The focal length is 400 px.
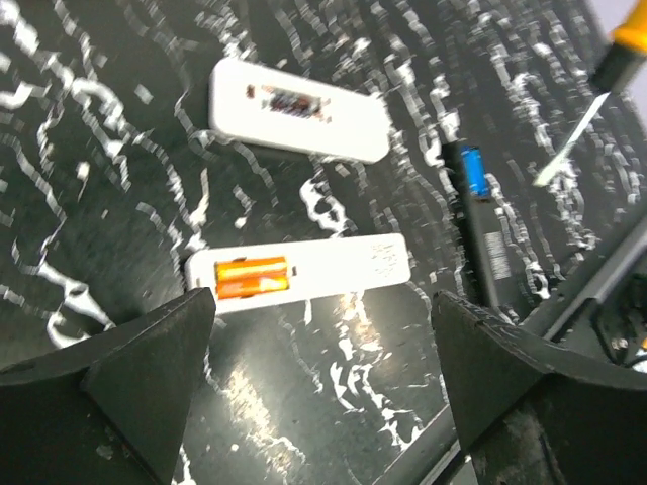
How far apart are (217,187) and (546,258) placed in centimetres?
33.7

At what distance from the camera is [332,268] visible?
9.94 inches

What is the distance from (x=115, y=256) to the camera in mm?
212

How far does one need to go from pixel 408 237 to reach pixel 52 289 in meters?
0.24

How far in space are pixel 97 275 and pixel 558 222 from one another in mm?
434

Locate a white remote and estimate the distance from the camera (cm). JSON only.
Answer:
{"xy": [334, 268], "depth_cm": 25.3}

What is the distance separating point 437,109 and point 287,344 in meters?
0.25

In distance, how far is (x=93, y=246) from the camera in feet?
0.68

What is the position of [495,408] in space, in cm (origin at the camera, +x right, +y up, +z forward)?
(4.0, -3.8, 9.2)

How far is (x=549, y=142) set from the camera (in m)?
0.44

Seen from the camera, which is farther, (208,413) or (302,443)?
(302,443)

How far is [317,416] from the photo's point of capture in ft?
0.83

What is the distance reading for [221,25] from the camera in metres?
0.27

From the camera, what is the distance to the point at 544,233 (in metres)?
0.41

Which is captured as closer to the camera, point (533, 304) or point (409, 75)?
point (409, 75)

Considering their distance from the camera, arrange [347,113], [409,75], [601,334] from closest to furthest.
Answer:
[347,113] → [409,75] → [601,334]

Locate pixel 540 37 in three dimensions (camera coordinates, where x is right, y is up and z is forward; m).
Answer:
(0.262, 0.254, 0.475)

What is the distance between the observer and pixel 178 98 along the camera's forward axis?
0.24m

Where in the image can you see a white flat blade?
(560, 162)
